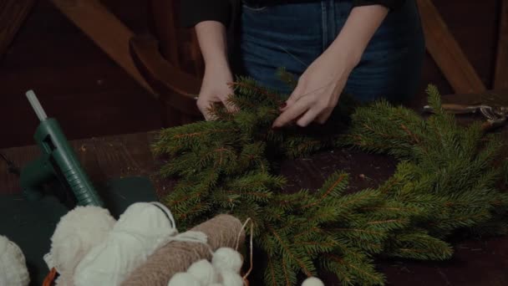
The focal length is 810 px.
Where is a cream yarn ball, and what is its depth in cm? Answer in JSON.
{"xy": [78, 236], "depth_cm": 101.6}
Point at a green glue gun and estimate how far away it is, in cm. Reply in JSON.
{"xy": [55, 162], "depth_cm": 120.3}
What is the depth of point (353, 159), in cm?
128.0
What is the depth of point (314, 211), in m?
1.084
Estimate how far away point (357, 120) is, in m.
1.306
